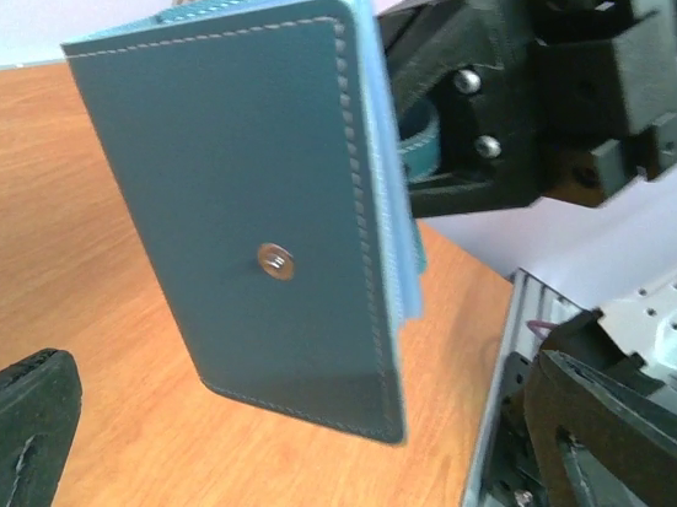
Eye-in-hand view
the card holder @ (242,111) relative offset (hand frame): left by 1.3 centimeters / up by 4.7 centimeters / forward by 2.6 centimeters
